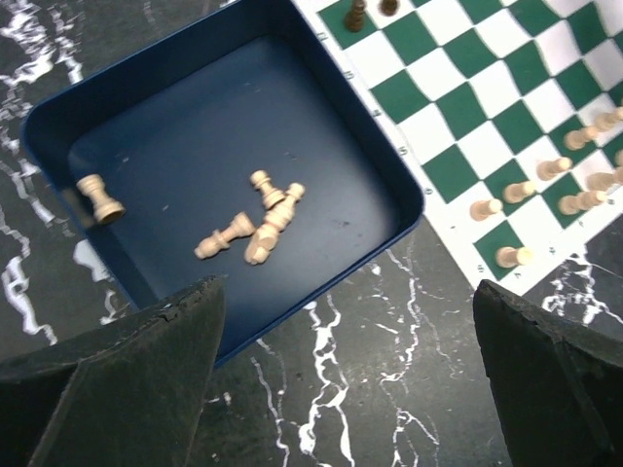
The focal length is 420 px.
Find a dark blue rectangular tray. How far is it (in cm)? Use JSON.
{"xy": [229, 102], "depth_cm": 31.1}
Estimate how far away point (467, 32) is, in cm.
35.1
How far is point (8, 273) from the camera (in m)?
0.276
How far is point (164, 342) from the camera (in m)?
0.101
